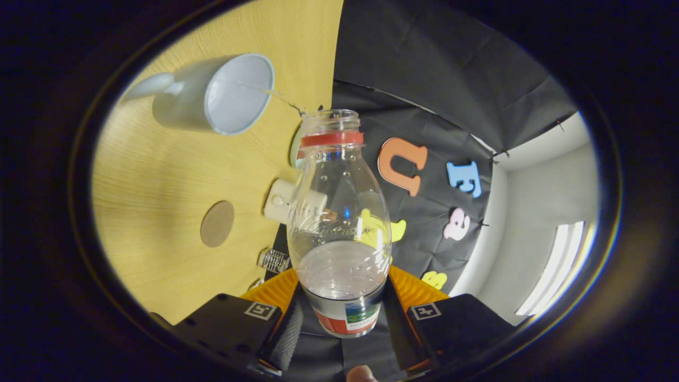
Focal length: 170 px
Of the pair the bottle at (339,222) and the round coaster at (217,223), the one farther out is the round coaster.
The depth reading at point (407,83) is 30.2 inches.
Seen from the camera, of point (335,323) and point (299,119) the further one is point (299,119).
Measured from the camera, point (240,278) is 15.7 inches away.
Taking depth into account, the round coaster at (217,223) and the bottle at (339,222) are 12.0 inches apart.
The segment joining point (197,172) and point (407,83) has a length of 43.9 inches.
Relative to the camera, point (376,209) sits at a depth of 3.6 inches.
